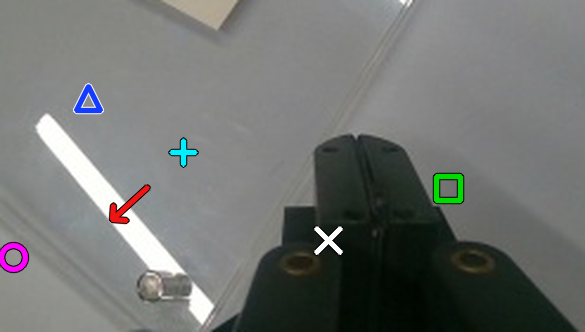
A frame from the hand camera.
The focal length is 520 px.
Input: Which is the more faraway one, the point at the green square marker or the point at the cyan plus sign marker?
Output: The point at the cyan plus sign marker.
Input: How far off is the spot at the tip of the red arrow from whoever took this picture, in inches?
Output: 6.3 inches.
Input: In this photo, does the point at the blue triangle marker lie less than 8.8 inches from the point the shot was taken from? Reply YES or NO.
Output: YES.
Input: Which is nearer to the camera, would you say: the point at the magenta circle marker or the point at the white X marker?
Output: The point at the white X marker.
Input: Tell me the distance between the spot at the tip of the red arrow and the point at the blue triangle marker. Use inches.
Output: 1.8 inches.
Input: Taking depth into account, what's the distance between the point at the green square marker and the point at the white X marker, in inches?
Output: 2.5 inches.
